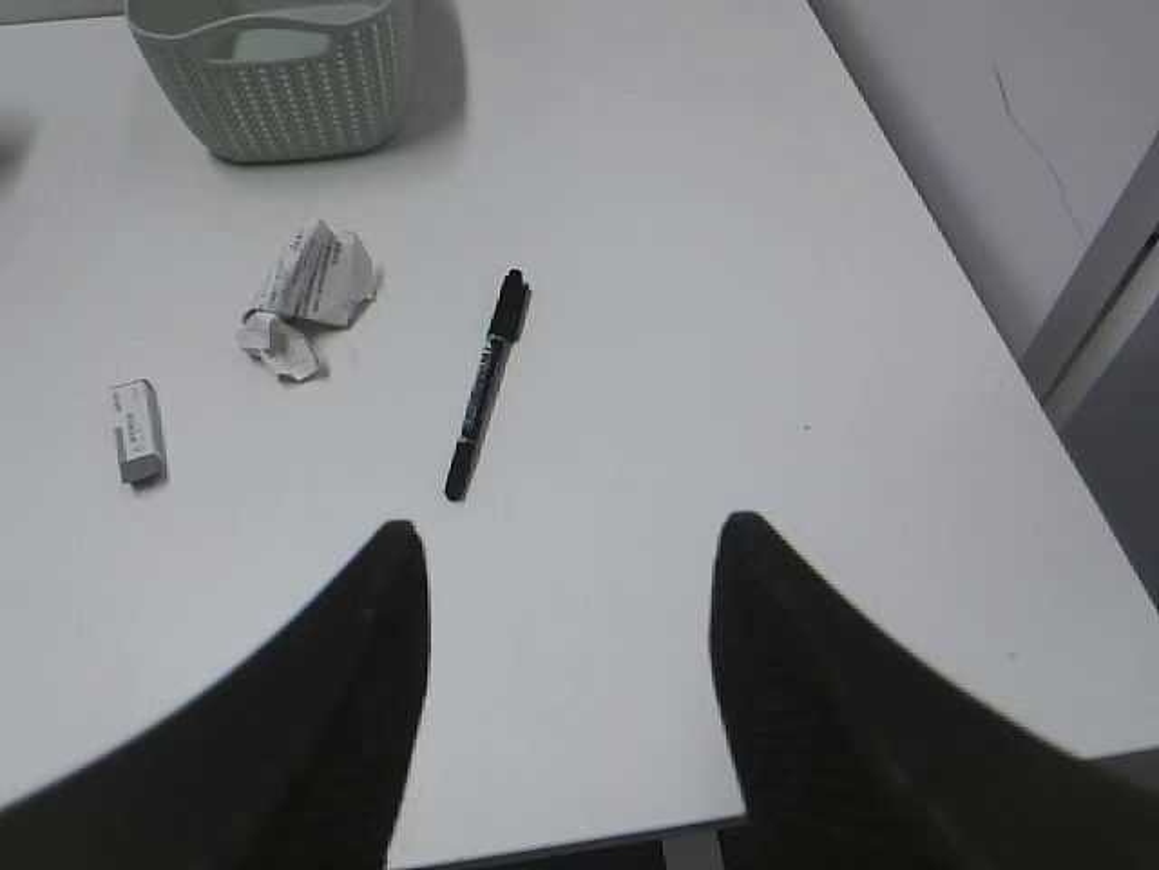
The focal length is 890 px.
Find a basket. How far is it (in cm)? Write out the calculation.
Location: (272, 80)
Endpoints: (158, 81), (406, 81)
Size in the image = 406 - 158 = 248 px
Physical size ≈ 13.0 cm
Distance = focal length · physical size / size in the image = 890 · 13.0 / 248 = 46.7 cm
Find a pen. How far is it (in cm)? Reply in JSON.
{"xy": [504, 330], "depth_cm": 43.2}
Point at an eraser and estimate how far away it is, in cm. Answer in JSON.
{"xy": [134, 403], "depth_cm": 40.5}
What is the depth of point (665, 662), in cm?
33.9
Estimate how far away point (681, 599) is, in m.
0.354
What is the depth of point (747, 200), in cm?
50.2
